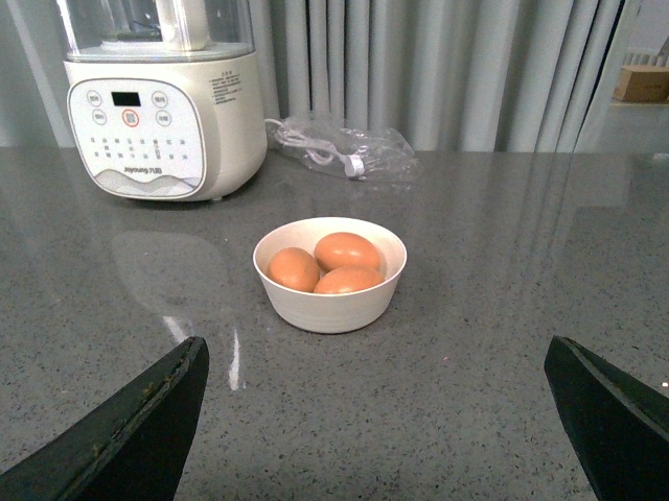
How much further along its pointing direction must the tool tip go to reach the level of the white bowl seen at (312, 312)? 160 millimetres or so.
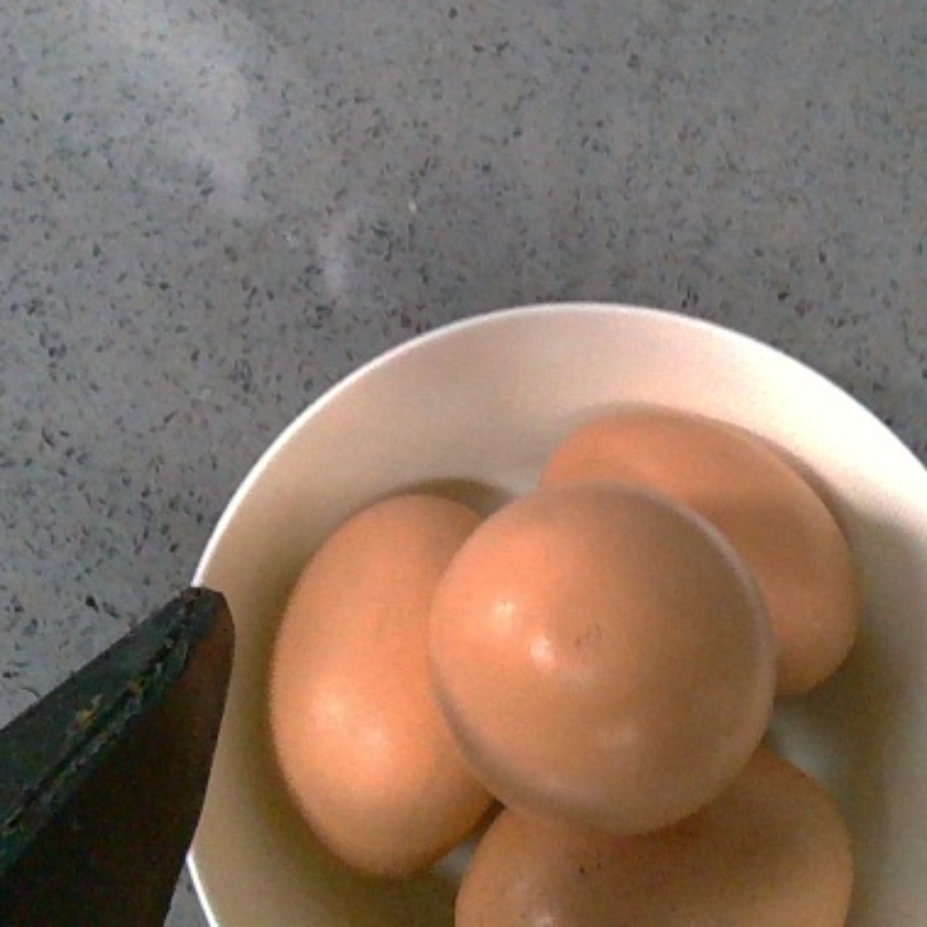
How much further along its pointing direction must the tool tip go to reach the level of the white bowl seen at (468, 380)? 64 millimetres or so.
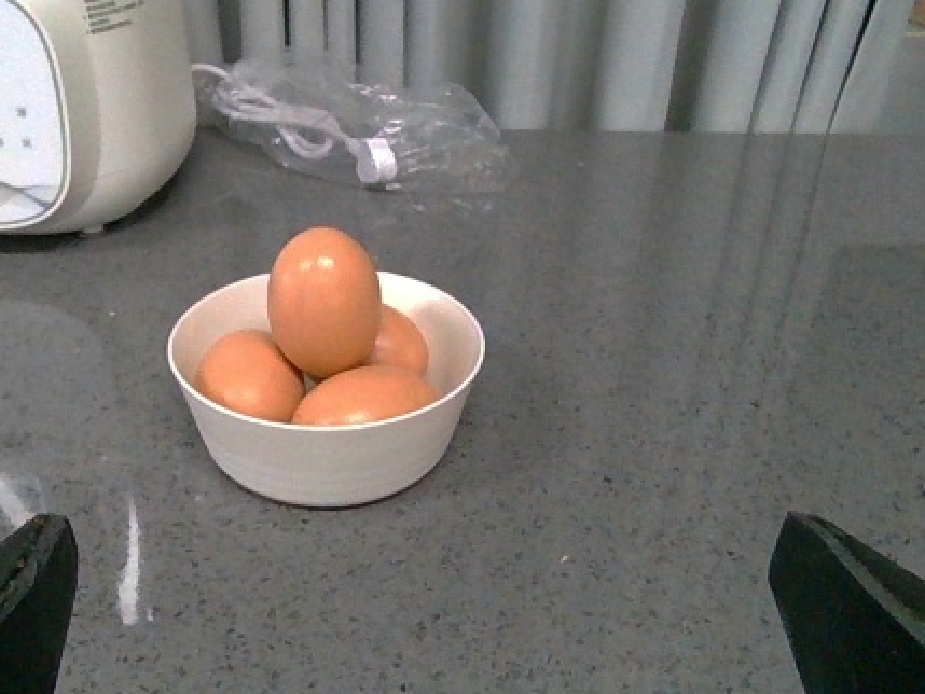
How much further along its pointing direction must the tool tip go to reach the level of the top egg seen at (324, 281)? 197 millimetres or so.
